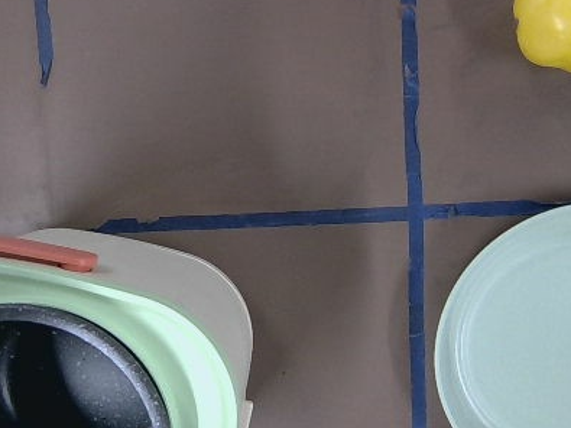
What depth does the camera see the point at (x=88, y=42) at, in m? 0.446
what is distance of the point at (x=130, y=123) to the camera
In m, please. 0.451
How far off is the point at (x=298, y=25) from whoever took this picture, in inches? 17.2
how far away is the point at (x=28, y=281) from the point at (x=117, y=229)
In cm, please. 16.5
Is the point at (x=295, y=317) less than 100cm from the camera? Yes.
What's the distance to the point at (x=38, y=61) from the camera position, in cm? 45.0
